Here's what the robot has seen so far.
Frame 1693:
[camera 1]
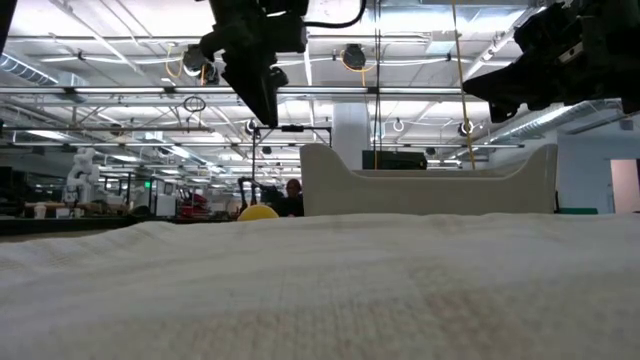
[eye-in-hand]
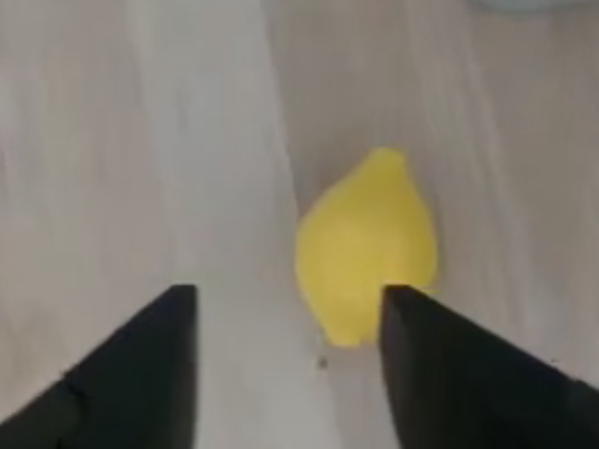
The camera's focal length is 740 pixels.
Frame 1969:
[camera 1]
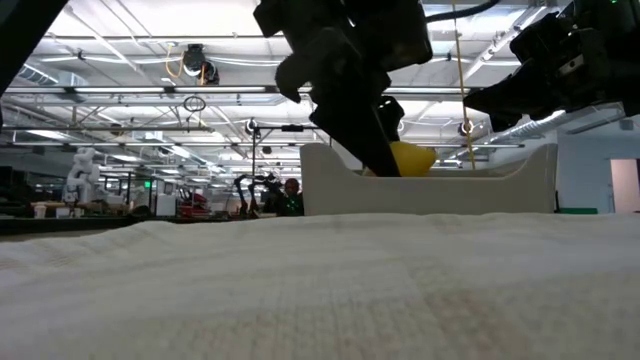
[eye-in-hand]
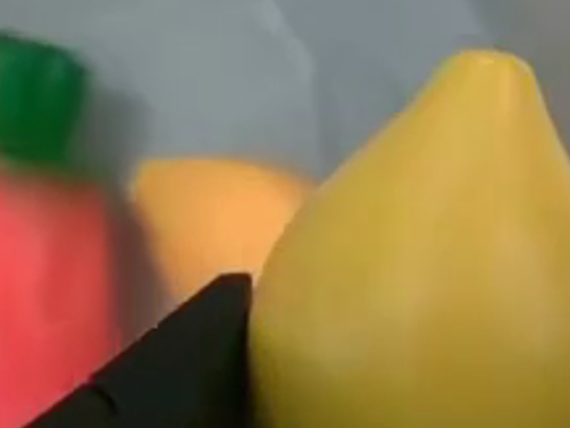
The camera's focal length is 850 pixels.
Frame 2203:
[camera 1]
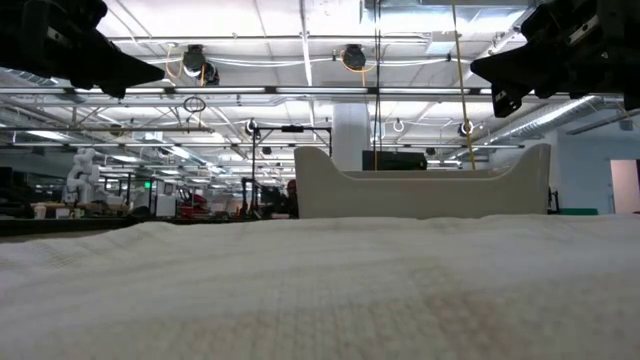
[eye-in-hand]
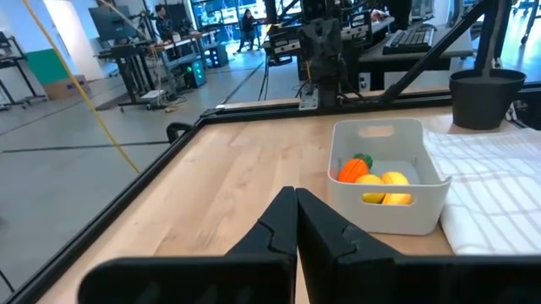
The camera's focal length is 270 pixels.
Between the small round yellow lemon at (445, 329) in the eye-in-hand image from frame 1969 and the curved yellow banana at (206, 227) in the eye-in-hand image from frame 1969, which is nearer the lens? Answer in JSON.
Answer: {"value": "small round yellow lemon"}
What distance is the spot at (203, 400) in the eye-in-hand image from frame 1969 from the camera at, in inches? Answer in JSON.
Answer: {"value_in": 3.0}
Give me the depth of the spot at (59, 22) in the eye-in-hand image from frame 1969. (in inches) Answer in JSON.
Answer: {"value_in": 6.9}
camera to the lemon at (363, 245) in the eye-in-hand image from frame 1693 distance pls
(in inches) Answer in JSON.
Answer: {"value_in": 8.6}
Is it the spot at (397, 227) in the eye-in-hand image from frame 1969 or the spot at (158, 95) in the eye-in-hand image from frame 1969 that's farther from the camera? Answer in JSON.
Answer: {"value": "spot at (158, 95) in the eye-in-hand image from frame 1969"}
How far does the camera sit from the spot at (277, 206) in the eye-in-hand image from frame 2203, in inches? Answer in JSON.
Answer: {"value_in": 3.4}
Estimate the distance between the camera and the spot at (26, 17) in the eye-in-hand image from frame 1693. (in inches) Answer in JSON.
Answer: {"value_in": 10.0}
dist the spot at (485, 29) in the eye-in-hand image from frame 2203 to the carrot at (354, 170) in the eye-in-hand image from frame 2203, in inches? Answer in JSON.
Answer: {"value_in": 16.4}
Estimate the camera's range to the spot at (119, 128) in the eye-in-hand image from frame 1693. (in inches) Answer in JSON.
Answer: {"value_in": 10.0}
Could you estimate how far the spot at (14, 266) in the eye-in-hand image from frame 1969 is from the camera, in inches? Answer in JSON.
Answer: {"value_in": 5.4}
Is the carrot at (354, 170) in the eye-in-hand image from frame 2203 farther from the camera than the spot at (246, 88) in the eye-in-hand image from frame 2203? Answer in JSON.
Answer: {"value": false}
